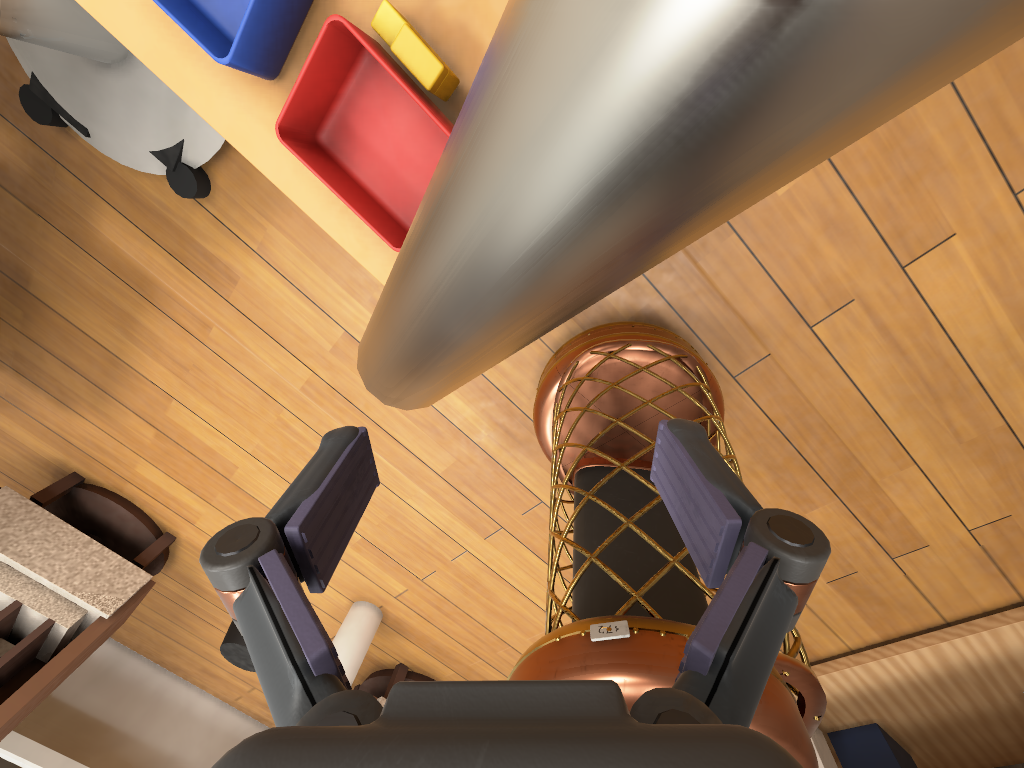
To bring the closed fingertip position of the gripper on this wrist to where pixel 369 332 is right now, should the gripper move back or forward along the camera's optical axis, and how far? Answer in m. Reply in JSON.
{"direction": "back", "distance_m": 0.021}

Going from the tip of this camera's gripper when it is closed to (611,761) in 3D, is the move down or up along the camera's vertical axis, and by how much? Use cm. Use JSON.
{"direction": "down", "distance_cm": 1.8}

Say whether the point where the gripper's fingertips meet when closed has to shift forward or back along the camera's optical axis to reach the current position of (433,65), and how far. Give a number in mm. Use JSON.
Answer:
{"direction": "forward", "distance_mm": 115}

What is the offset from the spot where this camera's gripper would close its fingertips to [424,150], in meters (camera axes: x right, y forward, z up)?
(-0.069, 0.171, 0.207)

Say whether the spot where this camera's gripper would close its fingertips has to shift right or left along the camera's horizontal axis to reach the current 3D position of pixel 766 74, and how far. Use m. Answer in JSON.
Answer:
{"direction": "right", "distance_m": 0.018}

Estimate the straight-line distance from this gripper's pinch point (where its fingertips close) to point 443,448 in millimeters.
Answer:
1441

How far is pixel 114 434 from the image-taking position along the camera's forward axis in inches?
70.65

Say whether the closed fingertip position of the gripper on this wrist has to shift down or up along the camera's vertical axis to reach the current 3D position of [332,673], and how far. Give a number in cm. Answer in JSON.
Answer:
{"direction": "down", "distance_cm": 2.9}

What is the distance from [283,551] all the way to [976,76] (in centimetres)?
148.0

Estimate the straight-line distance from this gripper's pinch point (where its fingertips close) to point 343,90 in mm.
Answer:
321

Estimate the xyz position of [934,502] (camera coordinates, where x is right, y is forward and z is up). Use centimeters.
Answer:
(142.8, 130.8, -40.0)

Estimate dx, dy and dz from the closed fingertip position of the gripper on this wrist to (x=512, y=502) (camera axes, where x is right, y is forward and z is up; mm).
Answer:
(2, 1468, -467)

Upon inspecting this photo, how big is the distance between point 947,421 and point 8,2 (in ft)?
8.34

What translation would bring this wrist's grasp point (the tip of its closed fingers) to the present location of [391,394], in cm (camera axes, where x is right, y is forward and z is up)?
(-3.9, -1.1, 2.0)

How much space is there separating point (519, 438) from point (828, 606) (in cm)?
146.3

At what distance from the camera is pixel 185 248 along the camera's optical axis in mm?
1315

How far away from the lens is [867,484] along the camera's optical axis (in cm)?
131.7

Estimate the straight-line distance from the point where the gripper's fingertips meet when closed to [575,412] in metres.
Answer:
1.02

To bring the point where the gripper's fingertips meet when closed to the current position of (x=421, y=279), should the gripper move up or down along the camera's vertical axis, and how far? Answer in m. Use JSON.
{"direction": "up", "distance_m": 0.042}

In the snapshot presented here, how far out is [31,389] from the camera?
68.69 inches
